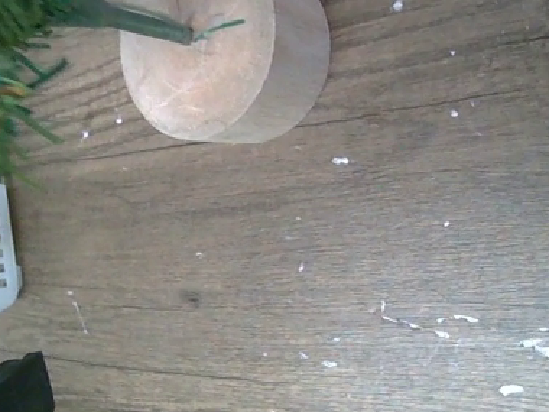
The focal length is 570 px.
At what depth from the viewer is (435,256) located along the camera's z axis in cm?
25.6

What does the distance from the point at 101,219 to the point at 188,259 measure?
0.08m

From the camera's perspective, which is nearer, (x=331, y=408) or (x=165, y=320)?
(x=331, y=408)

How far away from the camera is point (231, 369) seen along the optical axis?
0.33m

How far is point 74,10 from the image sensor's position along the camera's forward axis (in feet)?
0.65

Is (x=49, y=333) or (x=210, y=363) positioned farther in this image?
(x=49, y=333)

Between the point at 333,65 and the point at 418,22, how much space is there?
47 mm

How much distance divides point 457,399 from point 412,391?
2.2 cm

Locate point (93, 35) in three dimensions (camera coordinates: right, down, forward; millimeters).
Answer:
(-116, -110, 374)

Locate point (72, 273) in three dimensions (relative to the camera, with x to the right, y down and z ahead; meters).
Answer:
(-0.137, 0.047, 0.401)

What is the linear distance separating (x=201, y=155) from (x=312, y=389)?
14.4 cm

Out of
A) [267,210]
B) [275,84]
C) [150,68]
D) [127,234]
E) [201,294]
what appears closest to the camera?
[275,84]

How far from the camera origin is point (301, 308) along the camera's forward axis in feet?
0.98

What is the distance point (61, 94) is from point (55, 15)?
218 millimetres

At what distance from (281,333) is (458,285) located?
0.340 ft

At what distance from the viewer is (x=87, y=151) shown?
385mm

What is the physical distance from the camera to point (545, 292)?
229mm

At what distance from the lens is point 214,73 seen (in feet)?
0.84

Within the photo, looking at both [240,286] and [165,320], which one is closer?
[240,286]

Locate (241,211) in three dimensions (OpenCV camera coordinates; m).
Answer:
(-0.017, 0.003, 0.317)

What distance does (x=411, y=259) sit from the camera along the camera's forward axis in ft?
0.86

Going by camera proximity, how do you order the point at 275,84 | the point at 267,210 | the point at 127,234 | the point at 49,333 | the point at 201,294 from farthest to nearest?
the point at 49,333, the point at 127,234, the point at 201,294, the point at 267,210, the point at 275,84

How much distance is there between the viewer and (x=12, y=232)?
1.432 feet
